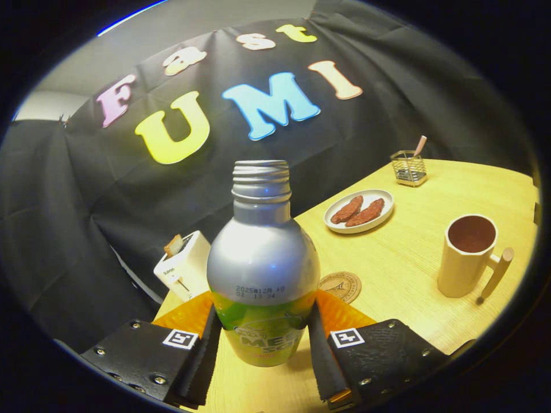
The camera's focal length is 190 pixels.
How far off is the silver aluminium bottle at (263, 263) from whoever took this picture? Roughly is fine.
77 mm from the camera.
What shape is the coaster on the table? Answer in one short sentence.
The coaster is round.
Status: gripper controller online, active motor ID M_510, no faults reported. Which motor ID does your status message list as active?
Motor M_510
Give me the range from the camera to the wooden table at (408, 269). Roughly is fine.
About 259 mm.
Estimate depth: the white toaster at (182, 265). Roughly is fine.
Around 369 mm.
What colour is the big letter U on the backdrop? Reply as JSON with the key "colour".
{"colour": "yellow"}
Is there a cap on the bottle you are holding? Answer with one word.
No
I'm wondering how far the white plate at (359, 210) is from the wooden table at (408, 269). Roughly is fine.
I'd say 281 mm.
